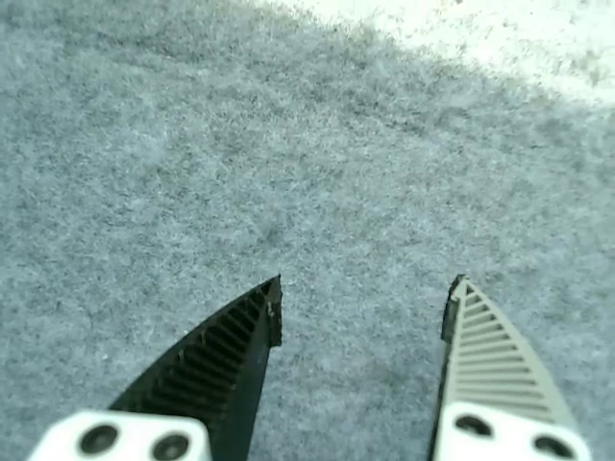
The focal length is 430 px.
(1) How far into the scene is point <103, 70>, counting from the camera (centimeters)? Just the number.
Solution: 14.7
(2) From where the camera sits, does point <218, 83> lie nearer than point <238, 377>?
Solution: No.
(3) Estimate the distance from the camera to point <110, 156>. In centimeters, please. Just the number.
Solution: 14.8
